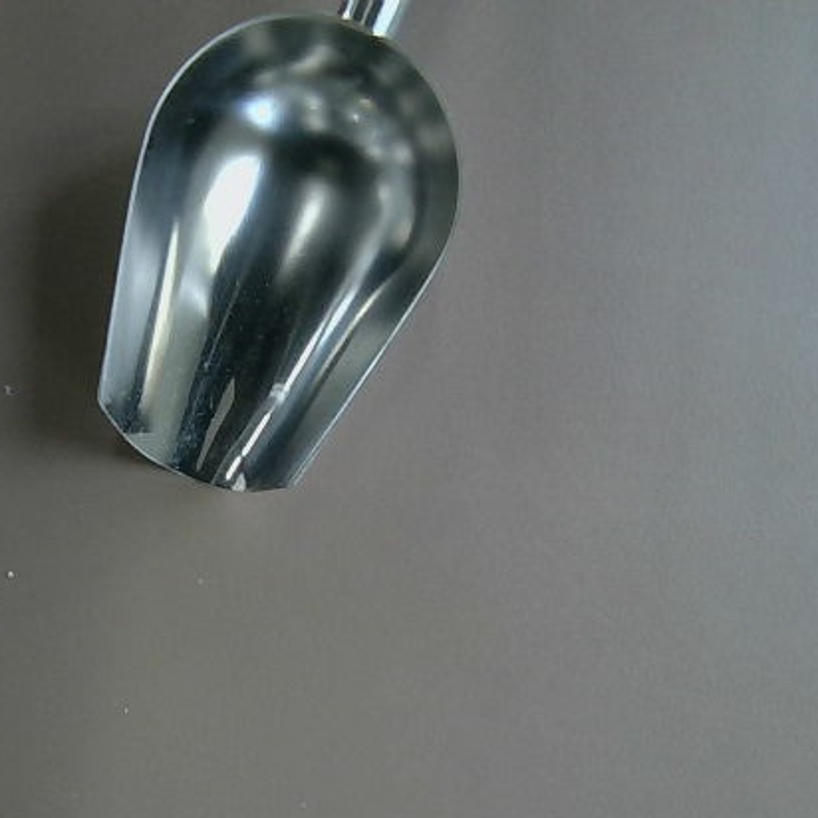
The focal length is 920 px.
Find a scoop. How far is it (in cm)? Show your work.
Location: (280, 251)
Edge pixels: (125, 214), (435, 265)
Apparent size = sqrt((435 - 125)^2 + (265 - 214)^2) = 314 px
True size ≈ 9.7 cm
Depth = focal length * true size / apparent size = 920 * 9.7 / 314 = 28.4 cm
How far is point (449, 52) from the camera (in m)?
0.321
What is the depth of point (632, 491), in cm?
32.5
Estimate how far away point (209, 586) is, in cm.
32.1
